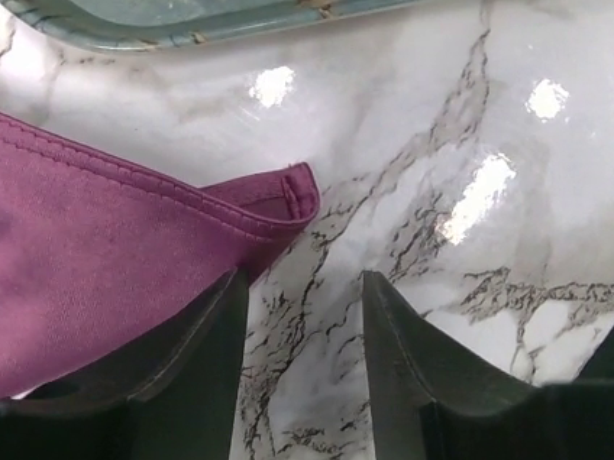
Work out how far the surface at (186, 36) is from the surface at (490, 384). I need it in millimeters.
Best guess: 108 mm.
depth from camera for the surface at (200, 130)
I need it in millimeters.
Around 161 mm.
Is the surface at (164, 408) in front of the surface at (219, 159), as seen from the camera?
Yep
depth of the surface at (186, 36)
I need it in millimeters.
That's 140 mm.
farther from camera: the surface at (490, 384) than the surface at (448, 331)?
Nope
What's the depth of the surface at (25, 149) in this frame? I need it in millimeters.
Around 145 mm.
